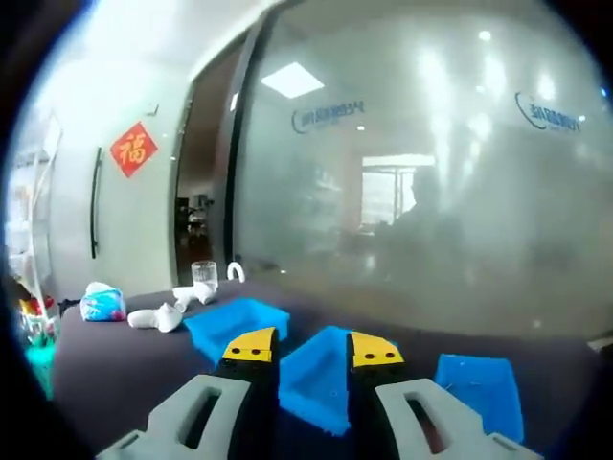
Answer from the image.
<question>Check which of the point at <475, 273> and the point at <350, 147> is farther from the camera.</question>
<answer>The point at <350, 147>.</answer>
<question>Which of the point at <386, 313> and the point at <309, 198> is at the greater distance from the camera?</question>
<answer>The point at <309, 198>.</answer>
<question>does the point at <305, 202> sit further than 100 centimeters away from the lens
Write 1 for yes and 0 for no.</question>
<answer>0</answer>
